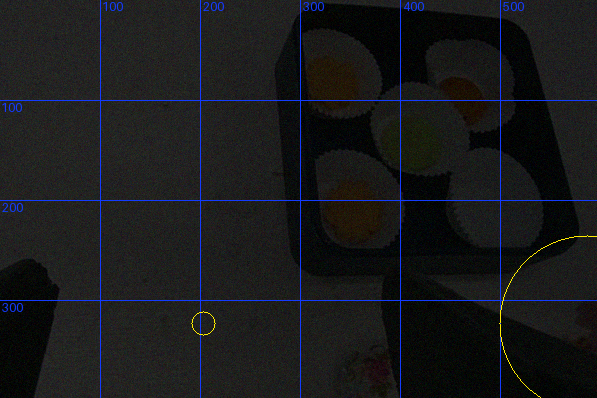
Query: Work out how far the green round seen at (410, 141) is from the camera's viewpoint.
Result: 42.1 centimeters.
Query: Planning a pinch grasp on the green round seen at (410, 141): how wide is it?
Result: 4.6 centimeters.
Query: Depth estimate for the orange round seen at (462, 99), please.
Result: 44.4 centimeters.
